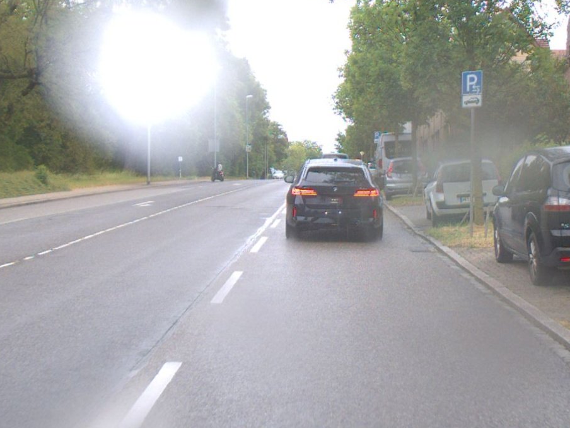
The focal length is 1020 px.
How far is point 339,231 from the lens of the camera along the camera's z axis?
61.5 ft

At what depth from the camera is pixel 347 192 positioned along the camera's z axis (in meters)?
18.7

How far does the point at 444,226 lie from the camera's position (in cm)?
2134

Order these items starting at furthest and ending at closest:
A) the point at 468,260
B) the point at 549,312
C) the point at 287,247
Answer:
the point at 287,247 > the point at 468,260 > the point at 549,312

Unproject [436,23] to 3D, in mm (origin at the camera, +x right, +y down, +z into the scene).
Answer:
(3062, -3694, 20403)

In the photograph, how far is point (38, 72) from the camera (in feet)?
209

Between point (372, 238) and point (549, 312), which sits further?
point (372, 238)

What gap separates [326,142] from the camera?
1869 centimetres

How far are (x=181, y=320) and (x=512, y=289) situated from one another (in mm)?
4427

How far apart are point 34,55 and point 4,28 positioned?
4.12m

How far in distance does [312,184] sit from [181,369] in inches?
446

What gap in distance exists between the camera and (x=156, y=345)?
329 inches

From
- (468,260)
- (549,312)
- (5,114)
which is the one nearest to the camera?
(549,312)

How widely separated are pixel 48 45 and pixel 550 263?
179 feet

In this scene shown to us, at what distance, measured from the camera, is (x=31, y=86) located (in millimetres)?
67011

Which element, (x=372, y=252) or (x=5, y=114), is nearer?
(x=372, y=252)

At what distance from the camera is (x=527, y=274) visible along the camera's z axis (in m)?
13.6

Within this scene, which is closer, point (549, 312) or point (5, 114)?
point (549, 312)

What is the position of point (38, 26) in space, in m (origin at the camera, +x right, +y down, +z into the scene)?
(-15.06, -10.90, 62.60)

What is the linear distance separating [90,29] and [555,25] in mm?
45863

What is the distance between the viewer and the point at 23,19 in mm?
62752

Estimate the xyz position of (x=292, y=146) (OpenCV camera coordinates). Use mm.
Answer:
(147, -1191, 18785)

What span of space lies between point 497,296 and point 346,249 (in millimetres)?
6965
